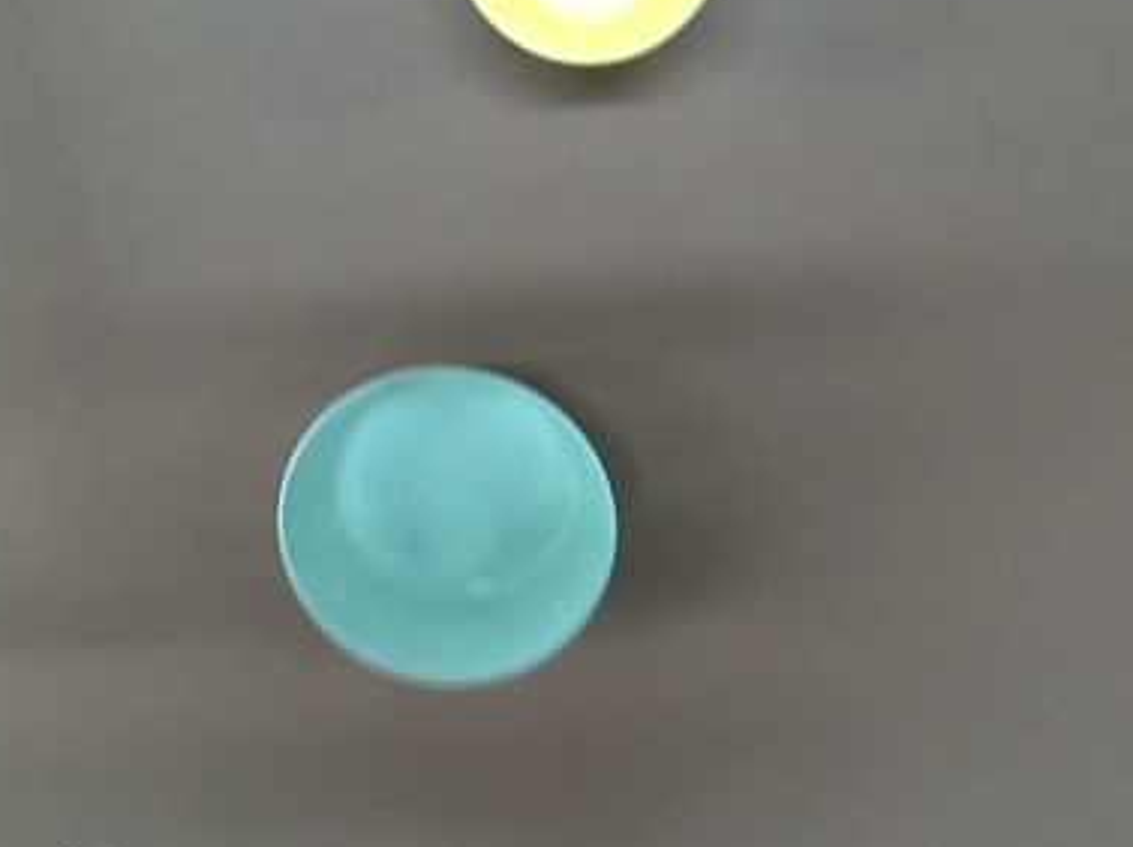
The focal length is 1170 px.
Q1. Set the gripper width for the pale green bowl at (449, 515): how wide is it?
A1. Approximately 124 mm.

